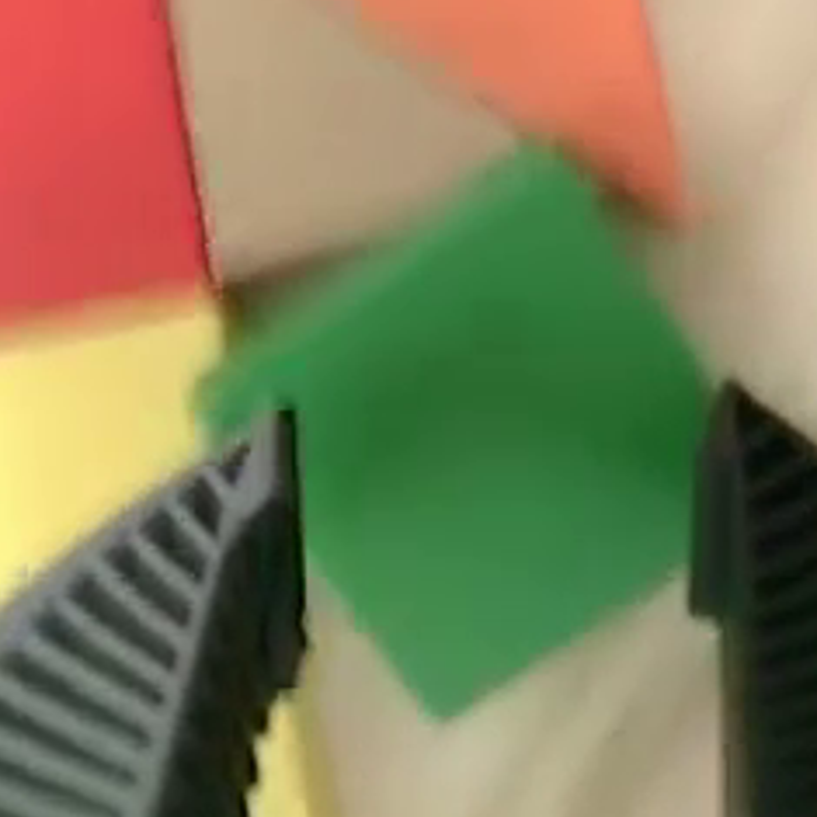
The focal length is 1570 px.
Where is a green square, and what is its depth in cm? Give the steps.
Position in the image: (491, 384)
Endpoints: (369, 261), (610, 610)
Apparent size = sqrt((610 - 369)^2 + (610 - 261)^2) = 424 px
True size ≈ 3.5 cm
Depth = focal length * true size / apparent size = 1570 * 3.5 / 424 = 13.0 cm
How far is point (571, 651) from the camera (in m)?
0.14
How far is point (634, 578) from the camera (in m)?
0.13
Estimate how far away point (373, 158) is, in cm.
13.4
